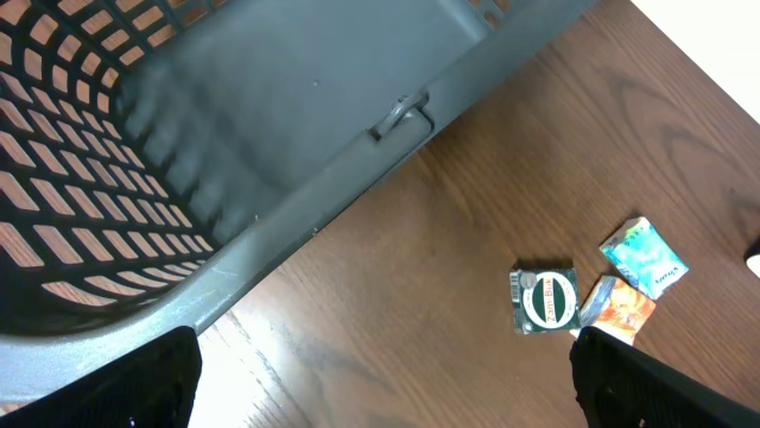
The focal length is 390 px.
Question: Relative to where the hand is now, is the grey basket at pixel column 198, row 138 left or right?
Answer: Left

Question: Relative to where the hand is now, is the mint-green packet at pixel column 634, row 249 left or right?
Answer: Right

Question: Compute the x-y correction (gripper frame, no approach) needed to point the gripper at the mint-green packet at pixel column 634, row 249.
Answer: 25.8cm to the right; 13.2cm down

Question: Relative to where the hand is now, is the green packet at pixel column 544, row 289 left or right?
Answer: Right

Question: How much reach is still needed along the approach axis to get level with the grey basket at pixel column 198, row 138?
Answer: 31.4cm

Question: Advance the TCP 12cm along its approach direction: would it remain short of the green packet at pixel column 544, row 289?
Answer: Yes

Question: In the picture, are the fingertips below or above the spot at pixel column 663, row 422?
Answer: Above

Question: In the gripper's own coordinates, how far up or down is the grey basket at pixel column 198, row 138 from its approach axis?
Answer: 3.0cm down

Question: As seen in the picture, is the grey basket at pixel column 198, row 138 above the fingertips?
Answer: Yes

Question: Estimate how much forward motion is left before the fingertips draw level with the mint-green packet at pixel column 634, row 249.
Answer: 26.7cm

